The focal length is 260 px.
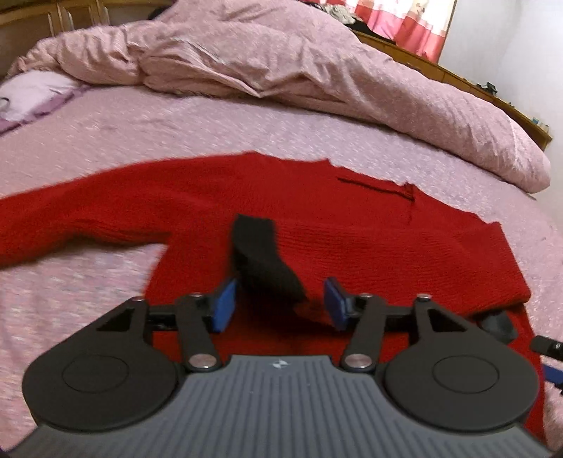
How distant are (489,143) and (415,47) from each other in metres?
2.12

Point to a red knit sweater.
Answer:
(317,226)

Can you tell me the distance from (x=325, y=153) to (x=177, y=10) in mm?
1049

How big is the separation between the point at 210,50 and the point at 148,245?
0.51 meters

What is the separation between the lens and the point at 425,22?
1700 mm

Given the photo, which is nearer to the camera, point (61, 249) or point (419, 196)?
point (61, 249)

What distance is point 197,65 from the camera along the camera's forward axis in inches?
19.46

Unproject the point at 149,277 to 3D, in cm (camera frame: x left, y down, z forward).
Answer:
(9.8, 4.2, 17.5)

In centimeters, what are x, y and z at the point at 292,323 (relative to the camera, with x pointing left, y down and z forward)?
(-0.8, 6.9, 16.7)

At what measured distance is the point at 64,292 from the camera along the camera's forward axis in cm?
15.3

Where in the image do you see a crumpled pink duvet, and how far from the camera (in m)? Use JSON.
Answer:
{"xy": [282, 70], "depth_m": 0.517}

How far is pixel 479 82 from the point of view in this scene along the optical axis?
6.223 ft

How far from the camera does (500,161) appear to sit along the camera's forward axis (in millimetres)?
580

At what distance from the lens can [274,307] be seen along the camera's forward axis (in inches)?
6.69

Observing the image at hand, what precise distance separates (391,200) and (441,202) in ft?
0.36

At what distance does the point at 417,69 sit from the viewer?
1839 mm

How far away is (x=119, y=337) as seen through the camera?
6.1 cm

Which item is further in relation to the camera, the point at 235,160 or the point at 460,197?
the point at 460,197

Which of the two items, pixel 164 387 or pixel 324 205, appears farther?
pixel 324 205
